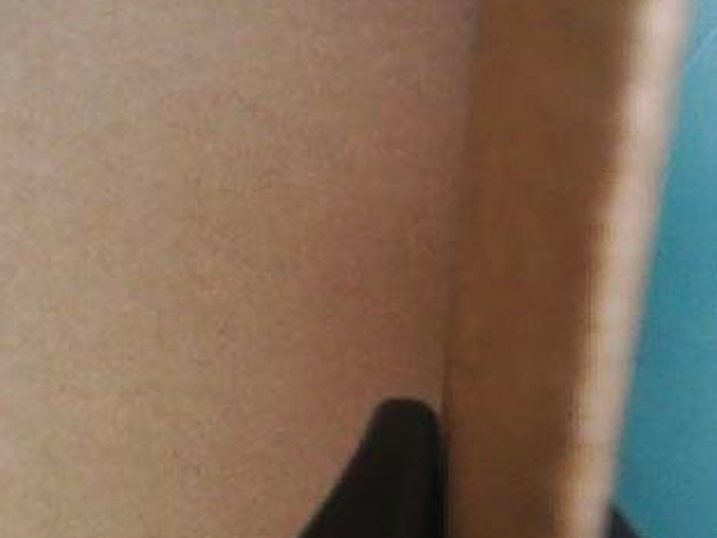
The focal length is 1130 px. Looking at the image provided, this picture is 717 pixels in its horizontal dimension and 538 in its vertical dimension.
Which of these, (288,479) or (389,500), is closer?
(389,500)

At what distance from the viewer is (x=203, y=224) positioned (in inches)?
5.95

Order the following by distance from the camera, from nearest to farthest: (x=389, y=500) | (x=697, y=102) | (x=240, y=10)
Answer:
(x=389, y=500)
(x=240, y=10)
(x=697, y=102)

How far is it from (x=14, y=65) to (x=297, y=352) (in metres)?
0.052

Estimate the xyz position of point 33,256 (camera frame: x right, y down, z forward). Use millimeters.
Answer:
(-43, -2, 156)

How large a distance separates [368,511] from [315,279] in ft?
0.192

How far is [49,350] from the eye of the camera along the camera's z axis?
0.159 meters

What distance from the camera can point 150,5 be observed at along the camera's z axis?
0.144m

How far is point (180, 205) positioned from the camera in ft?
0.495

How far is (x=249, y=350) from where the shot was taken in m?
0.155

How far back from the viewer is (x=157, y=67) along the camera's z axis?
14.6cm

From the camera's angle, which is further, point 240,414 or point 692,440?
point 692,440

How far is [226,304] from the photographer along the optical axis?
0.154 meters

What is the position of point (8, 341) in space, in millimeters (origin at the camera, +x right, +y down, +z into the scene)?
(-47, 10, 160)

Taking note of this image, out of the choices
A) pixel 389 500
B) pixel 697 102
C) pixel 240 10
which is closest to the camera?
pixel 389 500

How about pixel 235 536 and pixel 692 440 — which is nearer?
pixel 235 536

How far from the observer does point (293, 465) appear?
0.524ft

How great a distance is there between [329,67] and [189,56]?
0.018 meters

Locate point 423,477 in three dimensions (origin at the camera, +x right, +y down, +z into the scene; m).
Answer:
(0.006, 0.018, 0.102)

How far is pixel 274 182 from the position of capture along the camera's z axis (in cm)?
14.8

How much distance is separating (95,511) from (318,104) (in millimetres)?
65

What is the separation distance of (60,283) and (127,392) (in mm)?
17

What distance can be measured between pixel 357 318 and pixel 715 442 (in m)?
0.087
